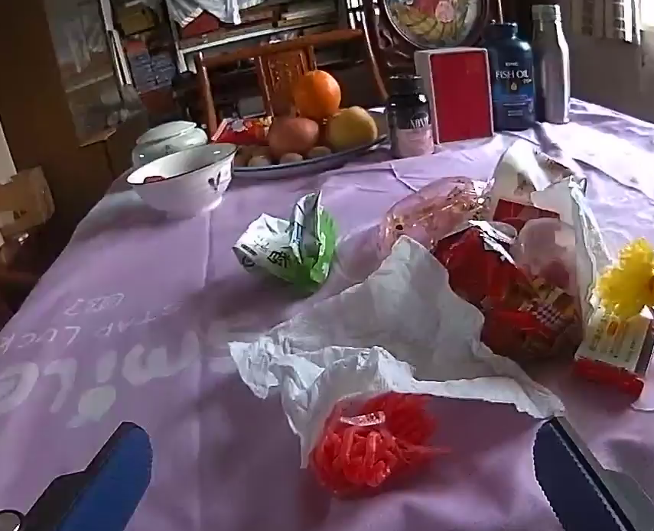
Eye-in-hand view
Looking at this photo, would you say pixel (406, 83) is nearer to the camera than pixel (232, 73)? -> Yes.
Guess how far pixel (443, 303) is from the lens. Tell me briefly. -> About 286 millimetres.
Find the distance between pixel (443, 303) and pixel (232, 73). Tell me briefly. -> Close to 3964 millimetres.
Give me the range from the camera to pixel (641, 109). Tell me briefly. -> About 1380 millimetres.
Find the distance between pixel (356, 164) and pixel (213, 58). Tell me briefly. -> Roughly 966 millimetres in a straight line.
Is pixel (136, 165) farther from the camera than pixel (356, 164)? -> Yes.
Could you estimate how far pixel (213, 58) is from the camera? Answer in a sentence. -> That's 1350 millimetres.
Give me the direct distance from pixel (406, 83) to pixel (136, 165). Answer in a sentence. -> It comes to 462 millimetres.
